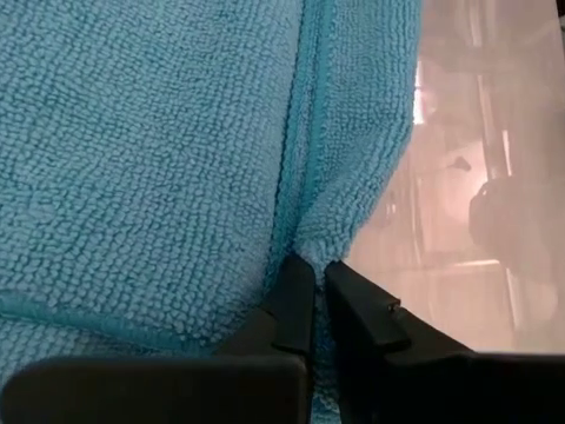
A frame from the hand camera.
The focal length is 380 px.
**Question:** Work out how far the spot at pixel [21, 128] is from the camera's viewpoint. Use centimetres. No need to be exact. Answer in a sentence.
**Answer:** The distance between the lens and the spot at pixel [21, 128] is 9 cm.

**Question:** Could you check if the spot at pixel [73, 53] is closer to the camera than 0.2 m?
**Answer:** Yes

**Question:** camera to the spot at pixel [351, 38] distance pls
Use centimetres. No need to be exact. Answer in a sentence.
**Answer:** The spot at pixel [351, 38] has a depth from the camera of 14 cm.

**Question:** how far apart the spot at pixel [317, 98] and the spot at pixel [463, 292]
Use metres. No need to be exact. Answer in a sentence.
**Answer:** From the spot at pixel [317, 98] to the spot at pixel [463, 292] it is 0.10 m.

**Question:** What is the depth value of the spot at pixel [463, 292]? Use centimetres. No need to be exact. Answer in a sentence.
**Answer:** Looking through the camera, the spot at pixel [463, 292] is about 15 cm away.

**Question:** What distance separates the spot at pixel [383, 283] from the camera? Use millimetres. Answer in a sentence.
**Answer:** The z-distance from the camera to the spot at pixel [383, 283] is 134 mm.

